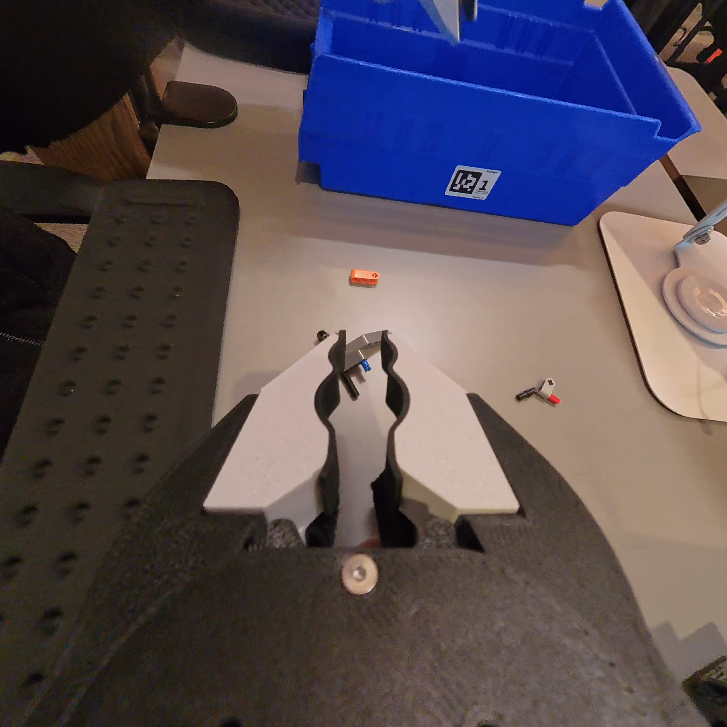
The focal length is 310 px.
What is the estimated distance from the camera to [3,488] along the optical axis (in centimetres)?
15.1

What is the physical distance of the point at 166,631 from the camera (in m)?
0.04

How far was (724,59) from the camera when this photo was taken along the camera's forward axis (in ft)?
5.23

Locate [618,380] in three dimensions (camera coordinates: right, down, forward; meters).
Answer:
(0.212, 0.014, 0.253)

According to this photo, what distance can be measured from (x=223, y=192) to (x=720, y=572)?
451 millimetres

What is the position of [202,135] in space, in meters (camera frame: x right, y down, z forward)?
(-0.154, -0.218, 0.292)

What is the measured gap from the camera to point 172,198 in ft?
0.77

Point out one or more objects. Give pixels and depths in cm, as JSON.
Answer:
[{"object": "white board", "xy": [645, 314], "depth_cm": 28.1}, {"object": "black pin", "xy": [350, 387], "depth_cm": 21.4}, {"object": "black perforated slab", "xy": [118, 334], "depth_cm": 18.8}, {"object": "blue bin", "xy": [472, 130], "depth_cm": 22.9}, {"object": "black-and-white tag", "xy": [472, 183], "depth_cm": 27.5}, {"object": "blue pin", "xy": [366, 365], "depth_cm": 21.3}]

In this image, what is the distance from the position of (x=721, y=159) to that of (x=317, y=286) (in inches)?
23.48

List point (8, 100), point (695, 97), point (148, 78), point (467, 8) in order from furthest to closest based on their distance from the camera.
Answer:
point (695, 97) → point (148, 78) → point (467, 8) → point (8, 100)

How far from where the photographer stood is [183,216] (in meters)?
0.23

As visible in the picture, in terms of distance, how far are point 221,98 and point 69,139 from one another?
329mm

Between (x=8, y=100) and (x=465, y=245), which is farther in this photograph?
(x=465, y=245)

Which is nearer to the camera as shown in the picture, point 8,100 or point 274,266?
point 8,100

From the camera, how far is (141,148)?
18.88 inches

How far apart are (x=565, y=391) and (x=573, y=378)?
1.6cm

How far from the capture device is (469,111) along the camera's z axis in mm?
215

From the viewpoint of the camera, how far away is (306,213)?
0.901ft
